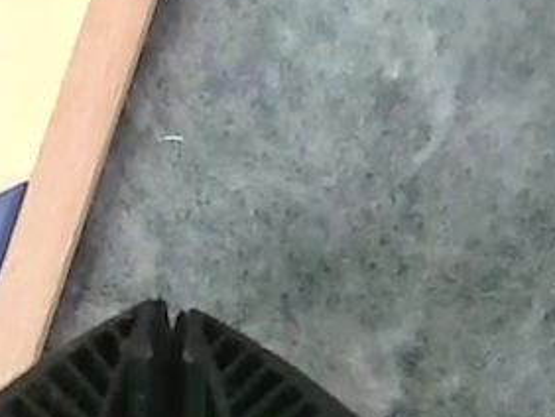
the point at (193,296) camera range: 158 mm
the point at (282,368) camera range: 113 mm
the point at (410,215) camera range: 161 mm
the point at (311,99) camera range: 157 mm
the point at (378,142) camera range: 159 mm
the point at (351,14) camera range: 157 mm
